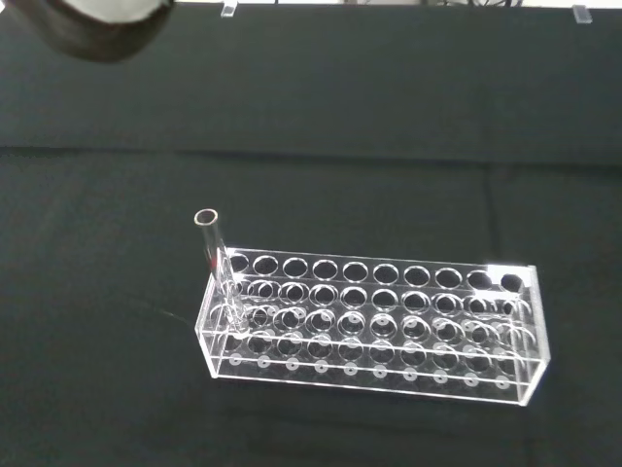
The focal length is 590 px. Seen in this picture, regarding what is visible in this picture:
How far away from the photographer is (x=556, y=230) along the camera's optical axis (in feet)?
1.897

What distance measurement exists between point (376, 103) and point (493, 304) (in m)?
0.346

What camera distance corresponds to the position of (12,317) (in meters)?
0.535

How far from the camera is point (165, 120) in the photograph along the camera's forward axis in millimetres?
713

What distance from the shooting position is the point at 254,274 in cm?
47.2

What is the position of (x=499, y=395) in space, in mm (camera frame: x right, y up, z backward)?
(144, -125, -465)

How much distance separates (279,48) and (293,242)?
0.347m

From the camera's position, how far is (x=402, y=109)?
0.710 m

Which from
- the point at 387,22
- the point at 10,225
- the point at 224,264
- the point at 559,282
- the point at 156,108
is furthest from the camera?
the point at 387,22

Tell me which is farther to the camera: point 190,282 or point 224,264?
point 190,282

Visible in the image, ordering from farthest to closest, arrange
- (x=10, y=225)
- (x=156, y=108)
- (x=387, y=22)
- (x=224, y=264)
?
(x=387, y=22) → (x=156, y=108) → (x=10, y=225) → (x=224, y=264)

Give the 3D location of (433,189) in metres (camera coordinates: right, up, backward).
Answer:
(0.126, 0.047, -0.621)

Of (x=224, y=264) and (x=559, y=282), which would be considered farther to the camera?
(x=559, y=282)

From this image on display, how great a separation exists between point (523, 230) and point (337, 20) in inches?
17.14

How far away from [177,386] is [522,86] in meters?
0.537

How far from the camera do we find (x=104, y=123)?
713 mm

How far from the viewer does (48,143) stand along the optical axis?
0.692 m

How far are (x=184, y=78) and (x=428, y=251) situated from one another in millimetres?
406

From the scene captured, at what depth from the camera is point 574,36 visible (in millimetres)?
799

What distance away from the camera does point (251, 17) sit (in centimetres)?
86.1

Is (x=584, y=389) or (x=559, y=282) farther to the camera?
(x=559, y=282)

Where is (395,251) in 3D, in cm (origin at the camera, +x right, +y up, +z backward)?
(7.8, -1.6, -56.8)
